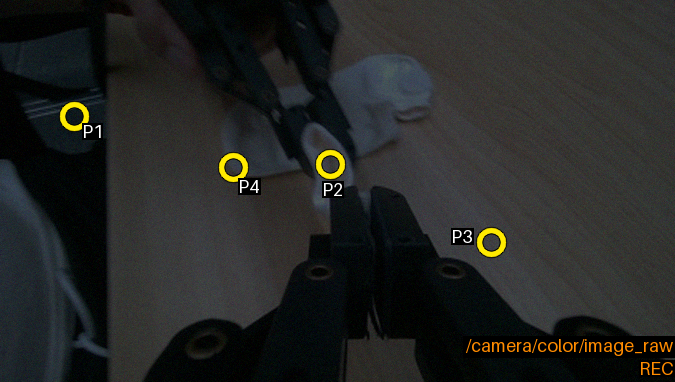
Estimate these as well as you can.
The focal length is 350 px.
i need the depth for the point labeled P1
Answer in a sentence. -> I'd estimate 44.9 inches.
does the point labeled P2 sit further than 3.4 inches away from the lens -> Yes
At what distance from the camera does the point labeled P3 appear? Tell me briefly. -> 7.7 inches, roughly.
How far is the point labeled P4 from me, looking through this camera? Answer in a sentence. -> Its depth is about 8.8 inches.
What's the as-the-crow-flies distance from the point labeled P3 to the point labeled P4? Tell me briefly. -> Looks like 6.4 inches.
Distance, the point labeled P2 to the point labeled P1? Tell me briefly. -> Around 52.4 inches, point to point.
